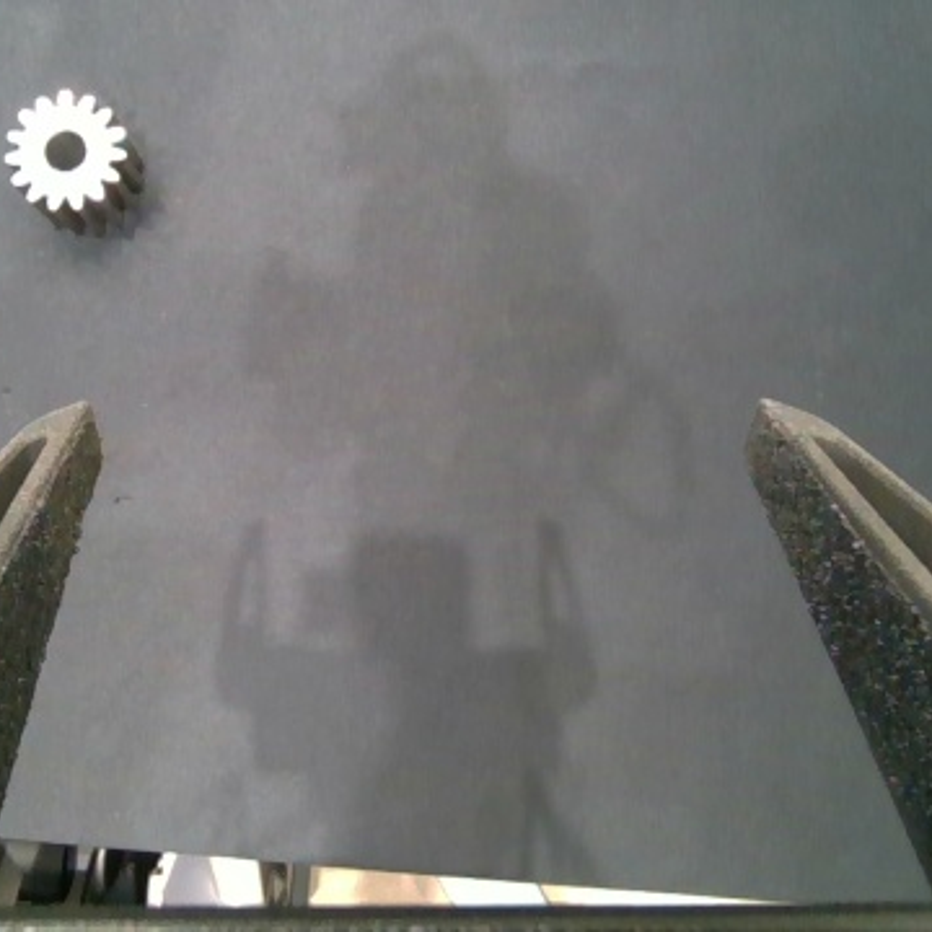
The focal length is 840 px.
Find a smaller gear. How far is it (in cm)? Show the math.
Location: (78, 164)
Endpoints: (34, 205), (114, 124)
Apparent size = sqrt((114 - 34)^2 + (205 - 124)^2) = 114 px
Real size ≈ 3.9 cm
Depth = focal length * real size / apparent size = 840 * 3.9 / 114 = 28.7 cm
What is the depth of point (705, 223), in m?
0.307
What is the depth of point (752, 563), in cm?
29.9
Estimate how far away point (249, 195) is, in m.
0.311
